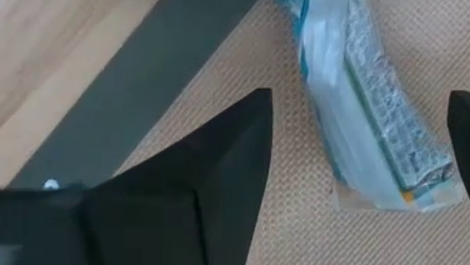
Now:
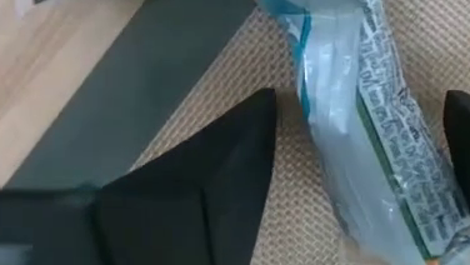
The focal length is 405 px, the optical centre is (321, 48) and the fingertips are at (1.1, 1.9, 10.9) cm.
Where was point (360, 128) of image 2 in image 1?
[347, 82]
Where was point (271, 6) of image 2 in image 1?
out of view
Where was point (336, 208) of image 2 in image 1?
[328, 150]
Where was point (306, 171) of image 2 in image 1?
[303, 129]
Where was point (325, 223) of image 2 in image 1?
[318, 173]
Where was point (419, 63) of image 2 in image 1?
[397, 44]
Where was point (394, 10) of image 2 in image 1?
[377, 2]
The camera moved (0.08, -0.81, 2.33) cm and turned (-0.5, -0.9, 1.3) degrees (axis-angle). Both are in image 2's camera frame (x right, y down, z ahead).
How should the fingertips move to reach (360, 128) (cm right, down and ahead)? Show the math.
Match in image 1: (347, 82)
Lens distortion: small
With the camera's turn undone = (347, 82) rotated by (0.5, 0.9, -1.3) degrees = (354, 78)
Disparity in y = 78 - 128 = -50 px
Pixels from centre = 78 - 48 = 30 px
Depth = (focal length · move down - pixels from centre · move ahead) / disparity = (405 · (-0.81) - 30 · 2.33) / (-50) = (-328.05 - 69.9) / (-50) = -397.95 / (-50) = 8.0 cm
Right of the camera = (x - centre x) · depth / focal length = (360 - 321) · 8.0 / 405 = 0.8 cm
Down from the camera = (y - centre y) · depth / focal length = (128 - 48) · 8.0 / 405 = 1.6 cm
Offset = (right, down, depth) - fingertips = (0.8, 1.6, 8.0) - (1.1, 1.9, 10.9) = (-0.3, -0.3, -2.9) cm
If I closed now, would that point be between the fingertips? maybe
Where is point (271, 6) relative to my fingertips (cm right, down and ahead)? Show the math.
Match in image 1: out of view, so can't triangulate
Estimated depth ≈ 9.0 cm
Right of the camera = (x - centre x) · depth / focal length = (271 - 321) · 9.0 / 405 = -1.1 cm
Down from the camera = (y - centre y) · depth / focal length = (6 - 48) · 9.0 / 405 = -0.9 cm
Offset = (right, down, depth) - fingertips = (-1.1, -0.9, 9.0) - (1.1, 1.9, 10.9) = (-2.2, -2.8, -1.9) cm
If I closed now, would that point be between the fingertips? no
